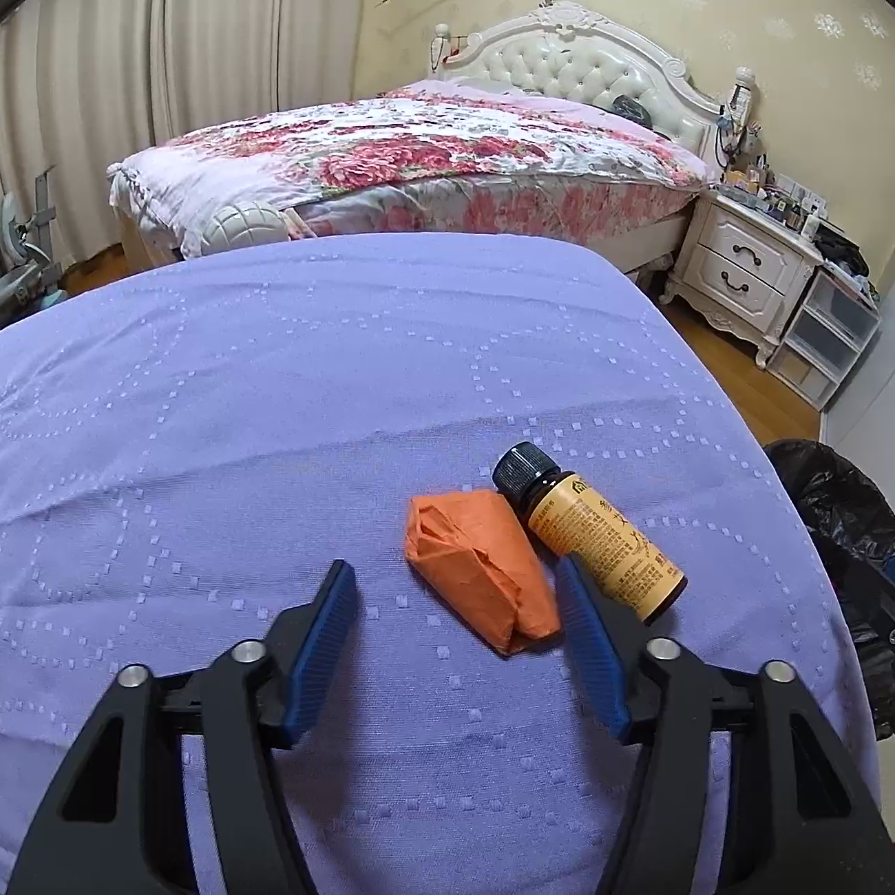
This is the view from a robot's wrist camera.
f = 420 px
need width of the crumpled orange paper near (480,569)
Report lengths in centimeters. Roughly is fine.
around 3 centimeters
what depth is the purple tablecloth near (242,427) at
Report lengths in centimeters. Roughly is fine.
around 16 centimeters
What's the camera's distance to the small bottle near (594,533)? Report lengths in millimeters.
around 117 millimeters
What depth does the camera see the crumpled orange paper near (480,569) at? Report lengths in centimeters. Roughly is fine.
around 11 centimeters
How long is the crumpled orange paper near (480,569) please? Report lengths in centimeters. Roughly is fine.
around 5 centimeters
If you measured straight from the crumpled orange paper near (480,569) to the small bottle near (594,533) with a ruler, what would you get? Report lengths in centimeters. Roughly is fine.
around 3 centimeters
